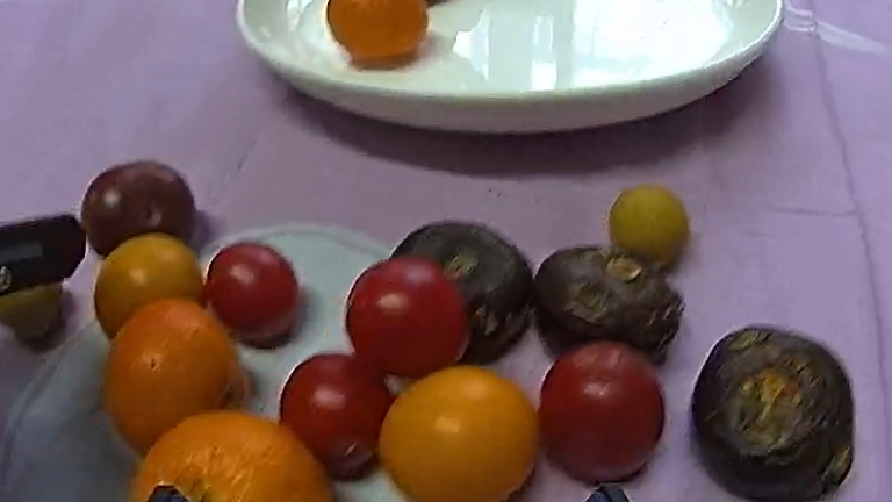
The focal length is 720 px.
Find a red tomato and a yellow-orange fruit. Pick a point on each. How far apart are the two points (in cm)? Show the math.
Red tomato: at (603, 408), depth ≈ 15.5 cm
Yellow-orange fruit: at (459, 439), depth ≈ 15.3 cm
Offset in the image plane ≈ 3.3 cm
Depth offset = 15.5 - 15.3 = 0.2 cm
Total distance = √(offset in the image plane² + depth offset²) = √(3.3² + 0.2²) = 3.3 cm
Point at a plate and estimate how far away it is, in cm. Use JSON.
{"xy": [619, 34], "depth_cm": 30.3}
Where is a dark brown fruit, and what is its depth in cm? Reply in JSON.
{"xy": [772, 414], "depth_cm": 15.0}
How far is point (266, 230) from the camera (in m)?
0.253
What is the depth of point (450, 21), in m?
0.329
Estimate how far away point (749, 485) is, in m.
0.152
